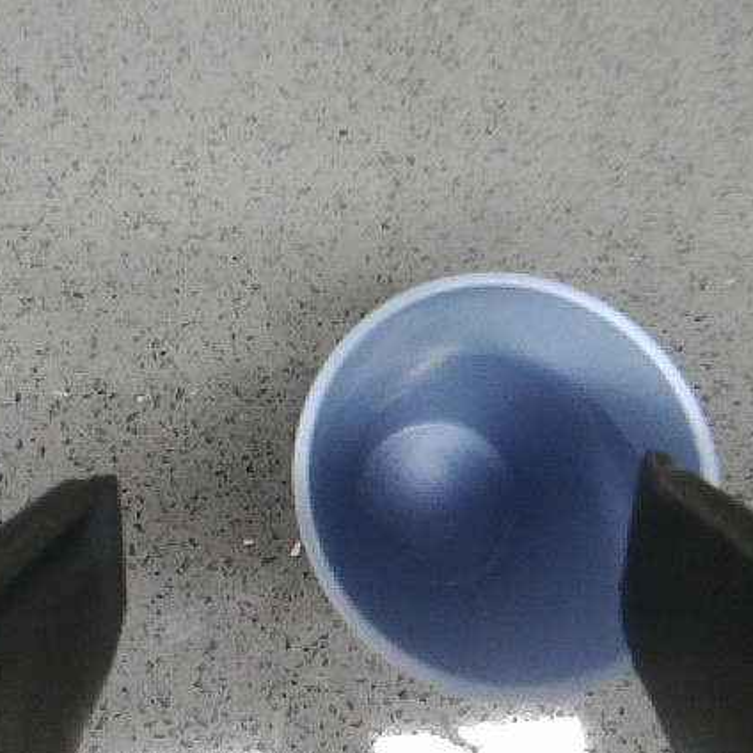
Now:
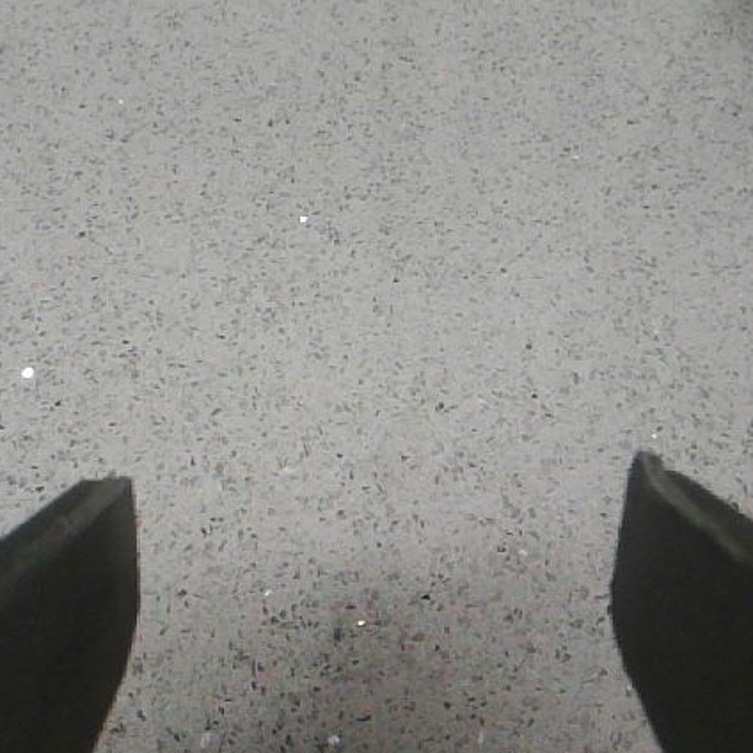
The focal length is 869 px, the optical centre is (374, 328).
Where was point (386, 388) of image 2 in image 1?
out of view
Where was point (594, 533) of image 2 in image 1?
out of view
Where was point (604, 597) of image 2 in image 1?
out of view
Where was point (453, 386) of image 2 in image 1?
out of view
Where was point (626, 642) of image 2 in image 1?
on the gripper
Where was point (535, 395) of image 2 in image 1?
out of view
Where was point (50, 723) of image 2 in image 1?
on the gripper
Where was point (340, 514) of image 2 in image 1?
out of view
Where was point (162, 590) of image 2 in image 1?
out of view
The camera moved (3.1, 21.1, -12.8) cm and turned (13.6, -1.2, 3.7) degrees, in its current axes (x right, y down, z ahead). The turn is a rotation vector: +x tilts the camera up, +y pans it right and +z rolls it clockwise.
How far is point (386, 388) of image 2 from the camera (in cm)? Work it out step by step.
In image 1: out of view, so can't triangulate
Estimated depth ~ 30.6 cm
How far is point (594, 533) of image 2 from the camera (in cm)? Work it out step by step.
In image 1: out of view, so can't triangulate
Estimated depth ~ 28.2 cm
